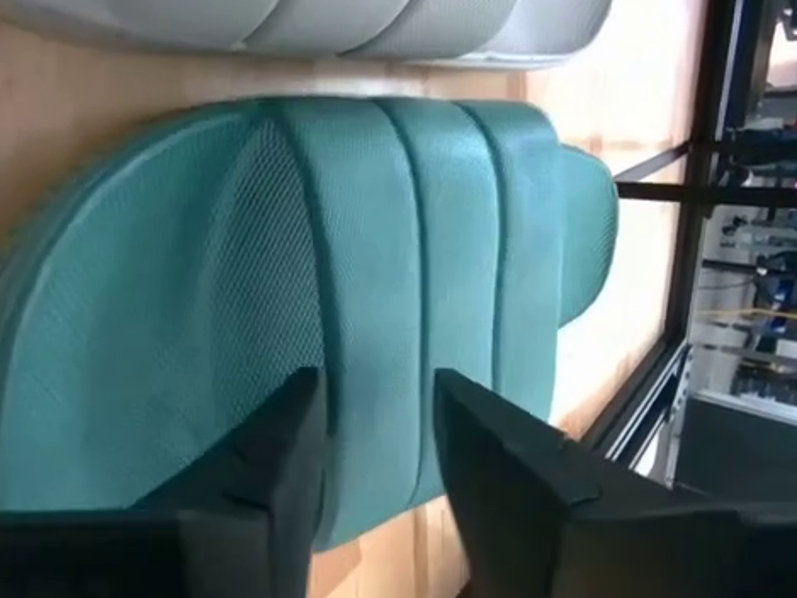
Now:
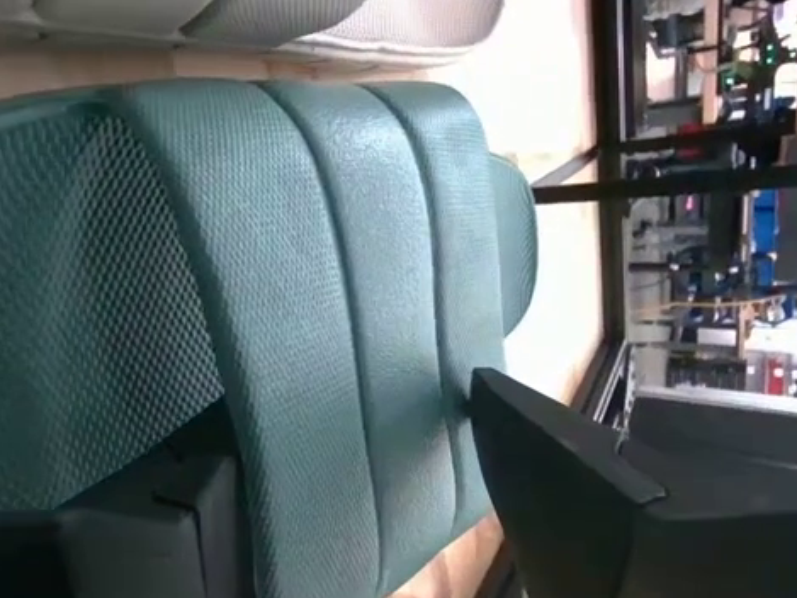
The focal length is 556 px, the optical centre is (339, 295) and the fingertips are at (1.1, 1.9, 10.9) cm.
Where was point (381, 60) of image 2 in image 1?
[487, 66]
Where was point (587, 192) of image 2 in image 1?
[669, 192]
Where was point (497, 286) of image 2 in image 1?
[557, 279]
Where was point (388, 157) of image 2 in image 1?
[472, 170]
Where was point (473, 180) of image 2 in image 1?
[542, 191]
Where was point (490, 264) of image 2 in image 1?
[556, 255]
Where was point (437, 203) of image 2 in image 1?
[508, 209]
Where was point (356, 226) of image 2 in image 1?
[437, 228]
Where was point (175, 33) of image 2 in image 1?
[336, 51]
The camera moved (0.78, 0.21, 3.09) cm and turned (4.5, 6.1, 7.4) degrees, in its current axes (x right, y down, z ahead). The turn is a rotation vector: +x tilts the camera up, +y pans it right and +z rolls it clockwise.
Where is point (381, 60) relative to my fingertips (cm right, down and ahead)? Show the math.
In image 1: (487, 66)
Lens distortion: small
Corrected for the turn = (487, 66) rotated by (-4.5, -6.1, -7.4) degrees = (396, 107)
Shift in y = 107 − 60 = 47 px
Pixels from centre = 107 − 295 = -188 px
Depth = (focal length × move down − pixels from centre × move ahead) / shift = (556 × 0.21 − (-188) × 3.09) / 47 = (116.76 − (-580.92)) / 47 = 697.68 / 47 = 14.8 cm
Right of the camera = (x − centre x) × depth / focal length = (381 − 339) × 14.8 / 556 = 1.1 cm
Down from the camera = (y − centre y) × depth / focal length = (60 − 295) × 14.8 / 556 = -6.3 cm
From the fingertips = (right, down, depth) − fingertips = (1.1, -6.3, 14.8) − (1.1, 1.9, 10.9) = (0.0, -8.2, 3.9) cm
If I closed now, would that point be between the fingertips? no
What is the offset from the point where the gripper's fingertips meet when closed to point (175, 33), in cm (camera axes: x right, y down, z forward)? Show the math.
In image 1: (336, 51)
Lens distortion: small
Corrected for the turn = (336, 51) rotated by (-4.5, -6.1, -7.4) degrees = (250, 106)
Shift in x = 250 − 175 = 75 px
Pixels from centre = 250 − 339 = -89 px
Depth = (focal length × move right − pixels from centre × move ahead) / shift = (556 × 0.78 − (-89) × 3.09) / 75 = (433.68 − (-275.01)) / 75 = 708.69 / 75 = 9.4 cm
Right of the camera = (x − centre x) × depth / focal length = (175 − 339) × 9.4 / 556 = -2.8 cm
Down from the camera = (y − centre y) × depth / focal length = (33 − 295) × 9.4 / 556 = -4.4 cm
From the fingertips = (right, down, depth) − fingertips = (-2.8, -4.4, 9.4) − (1.1, 1.9, 10.9) = (-3.9, -6.3, -1.5) cm
If I closed now, would that point be between the fingertips? no
